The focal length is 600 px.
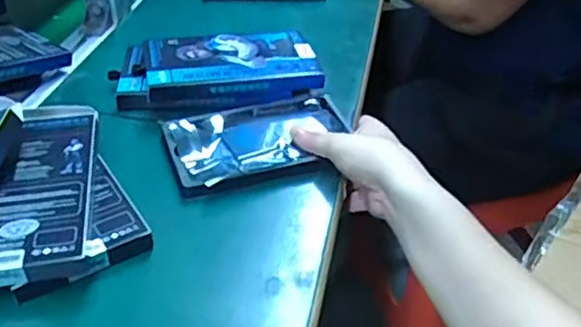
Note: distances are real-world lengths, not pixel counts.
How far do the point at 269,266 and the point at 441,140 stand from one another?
458 millimetres

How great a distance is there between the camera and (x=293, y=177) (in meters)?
0.503

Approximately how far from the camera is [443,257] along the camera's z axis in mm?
425

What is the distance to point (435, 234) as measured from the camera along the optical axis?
433 millimetres

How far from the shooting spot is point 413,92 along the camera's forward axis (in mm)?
858

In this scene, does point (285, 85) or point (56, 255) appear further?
point (285, 85)

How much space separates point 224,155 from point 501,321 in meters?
0.254

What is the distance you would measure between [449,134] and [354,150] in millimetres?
367

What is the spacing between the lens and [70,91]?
1.969 ft

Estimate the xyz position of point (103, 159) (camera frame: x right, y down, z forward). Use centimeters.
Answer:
(-15.3, -0.3, 49.0)

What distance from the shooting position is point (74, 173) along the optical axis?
44.4 centimetres

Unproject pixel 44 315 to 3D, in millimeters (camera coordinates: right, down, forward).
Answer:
(-164, 101, 400)

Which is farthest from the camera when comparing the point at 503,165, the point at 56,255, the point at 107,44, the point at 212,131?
the point at 503,165

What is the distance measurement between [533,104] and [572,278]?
338 millimetres

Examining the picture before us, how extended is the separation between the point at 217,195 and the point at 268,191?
1.67 inches

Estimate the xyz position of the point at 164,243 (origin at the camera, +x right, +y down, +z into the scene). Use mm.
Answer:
(-90, 57, 431)

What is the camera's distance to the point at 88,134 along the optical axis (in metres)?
0.484

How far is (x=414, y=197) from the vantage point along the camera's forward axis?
446 mm

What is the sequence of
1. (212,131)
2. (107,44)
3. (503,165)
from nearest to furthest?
(212,131) → (107,44) → (503,165)

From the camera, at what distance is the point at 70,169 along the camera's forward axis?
448 millimetres

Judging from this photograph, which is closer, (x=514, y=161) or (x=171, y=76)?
(x=171, y=76)

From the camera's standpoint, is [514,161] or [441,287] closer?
[441,287]

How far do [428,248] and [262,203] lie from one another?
0.432 ft
